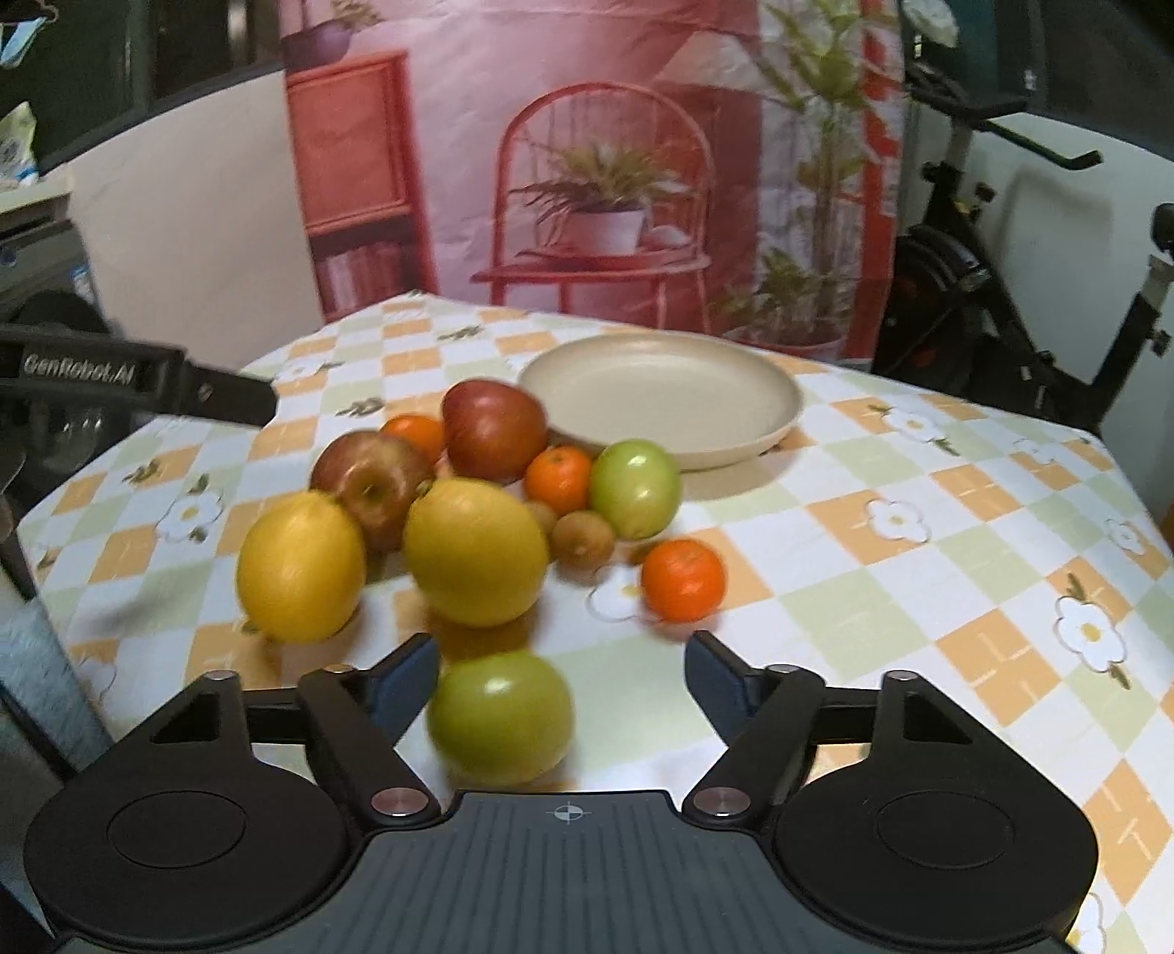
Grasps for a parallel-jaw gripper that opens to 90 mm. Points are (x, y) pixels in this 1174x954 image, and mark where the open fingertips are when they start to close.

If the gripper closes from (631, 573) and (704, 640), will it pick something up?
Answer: Yes

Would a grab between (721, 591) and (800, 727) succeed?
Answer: No

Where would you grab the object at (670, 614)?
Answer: [[615, 586], [745, 604]]

